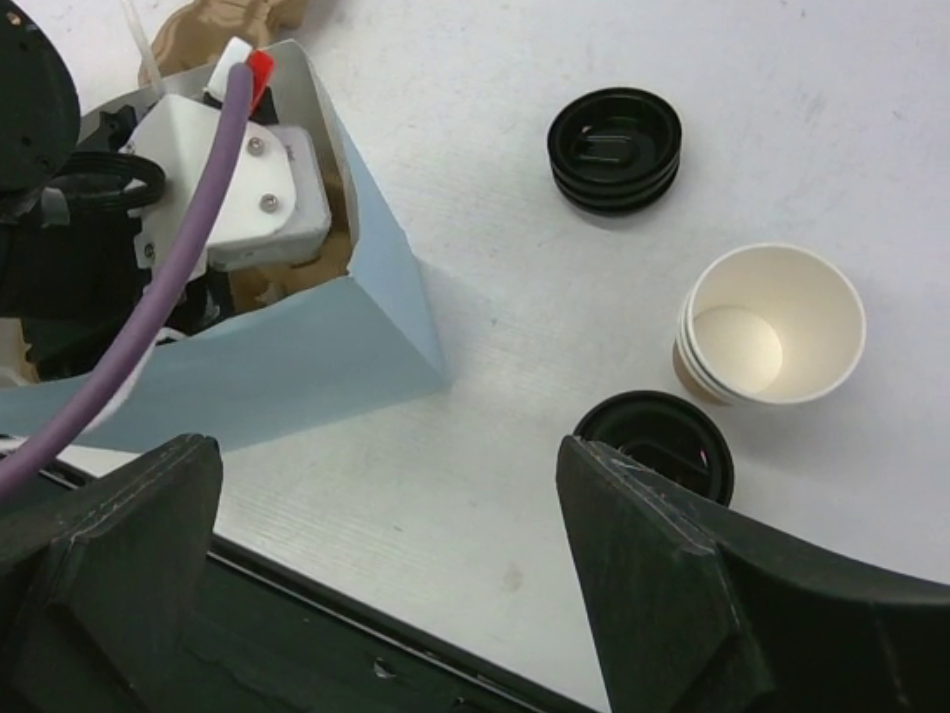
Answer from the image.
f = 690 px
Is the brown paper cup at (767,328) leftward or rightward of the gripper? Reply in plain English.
Relative to my fingers, the brown paper cup at (767,328) is on my right.
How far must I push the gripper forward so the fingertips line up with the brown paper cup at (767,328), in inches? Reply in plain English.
Ignoring sideways offset, the brown paper cup at (767,328) is ahead of the fingertips along the gripper's axis by 7.9 in.
